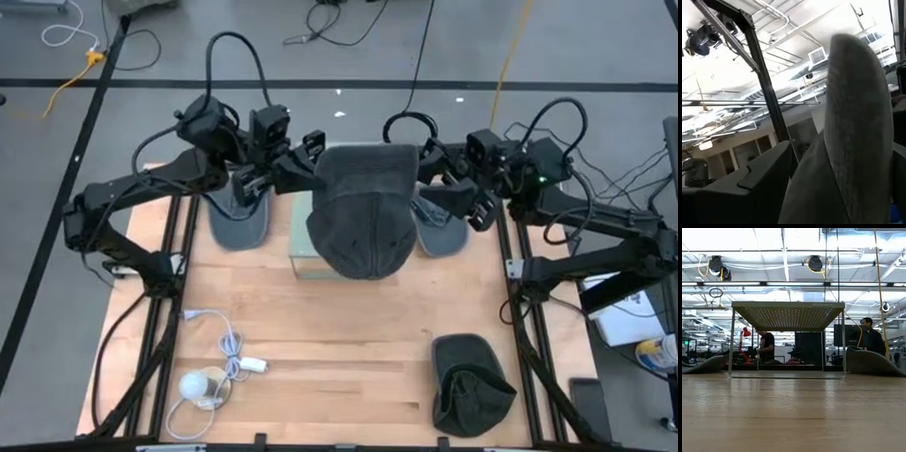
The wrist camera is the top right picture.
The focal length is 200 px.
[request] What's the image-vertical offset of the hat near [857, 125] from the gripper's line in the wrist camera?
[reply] 1.9 cm up
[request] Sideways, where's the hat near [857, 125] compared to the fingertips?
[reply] 0.9 cm right
